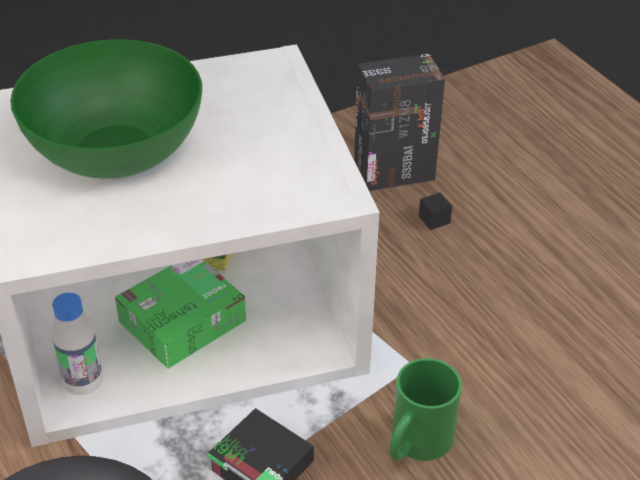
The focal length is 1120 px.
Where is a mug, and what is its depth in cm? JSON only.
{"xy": [422, 422], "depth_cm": 115.2}
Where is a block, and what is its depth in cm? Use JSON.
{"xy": [435, 211], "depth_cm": 144.6}
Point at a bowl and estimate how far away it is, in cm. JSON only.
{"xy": [108, 106], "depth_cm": 122.0}
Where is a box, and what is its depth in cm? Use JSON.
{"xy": [260, 451], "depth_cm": 116.7}
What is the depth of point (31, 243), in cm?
107.9
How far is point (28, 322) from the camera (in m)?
1.260
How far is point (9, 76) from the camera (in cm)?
315.1
